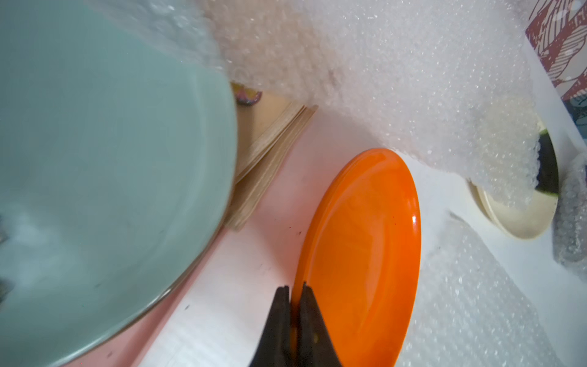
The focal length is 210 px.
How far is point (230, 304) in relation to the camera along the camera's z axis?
134 mm

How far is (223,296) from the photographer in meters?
0.133

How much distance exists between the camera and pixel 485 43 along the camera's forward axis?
23.7 cm

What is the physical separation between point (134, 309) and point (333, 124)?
0.161 metres

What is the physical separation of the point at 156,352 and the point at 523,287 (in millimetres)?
371

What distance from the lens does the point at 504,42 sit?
25.8 cm

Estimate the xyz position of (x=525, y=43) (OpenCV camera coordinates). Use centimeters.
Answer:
(31.9, -17.5, 28.0)

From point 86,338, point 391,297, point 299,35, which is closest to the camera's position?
point 86,338

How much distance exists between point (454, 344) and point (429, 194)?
0.135 meters

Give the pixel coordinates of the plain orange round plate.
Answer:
(365,254)

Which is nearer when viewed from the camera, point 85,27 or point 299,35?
point 85,27

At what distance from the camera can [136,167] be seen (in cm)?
10.2

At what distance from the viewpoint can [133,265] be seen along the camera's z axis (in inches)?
3.90

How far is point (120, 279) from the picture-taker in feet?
0.316

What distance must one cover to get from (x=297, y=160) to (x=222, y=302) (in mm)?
104

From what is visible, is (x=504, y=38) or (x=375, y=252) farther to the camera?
(x=504, y=38)

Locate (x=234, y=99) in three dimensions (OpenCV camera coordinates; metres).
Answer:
(-0.032, -0.042, 0.113)

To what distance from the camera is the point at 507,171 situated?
0.752 ft
